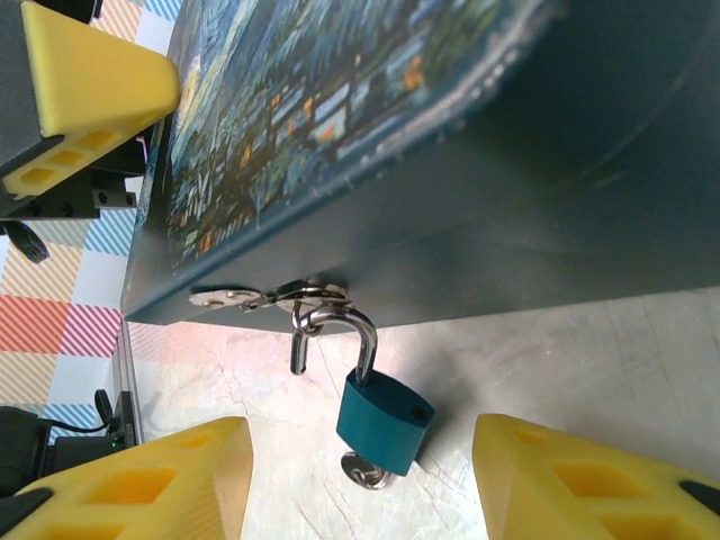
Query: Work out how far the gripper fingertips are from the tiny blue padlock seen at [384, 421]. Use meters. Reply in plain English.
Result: The distance separating the tiny blue padlock seen at [384, 421] from the fingertips is 0.02 meters.
